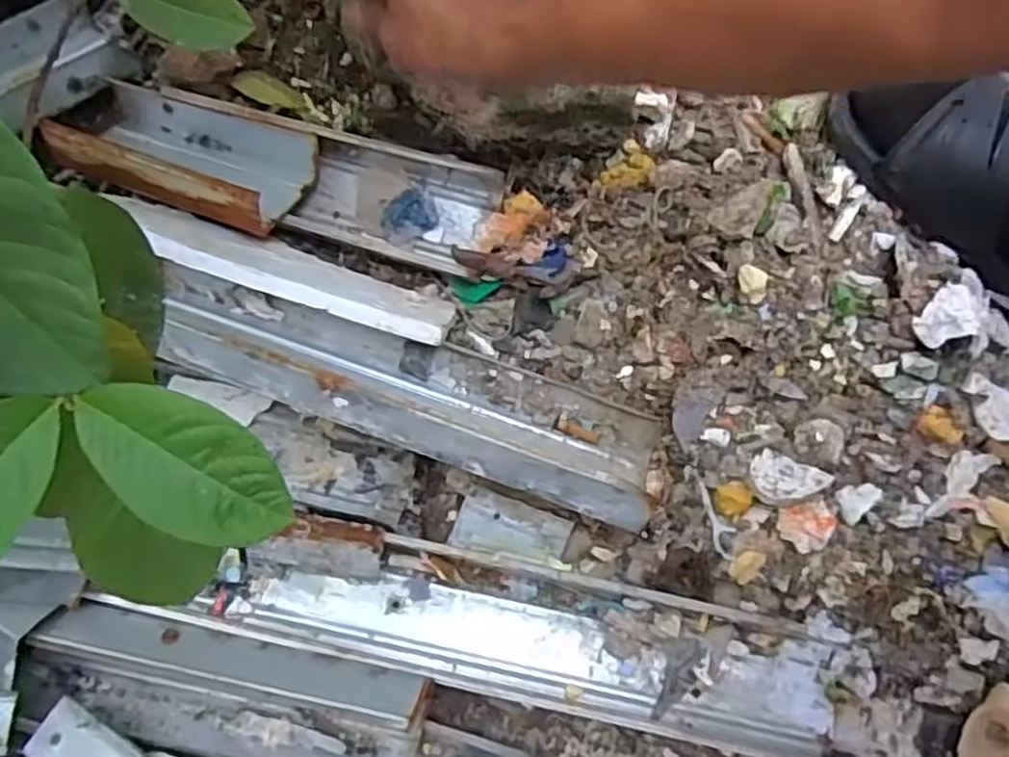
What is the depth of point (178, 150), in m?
0.511
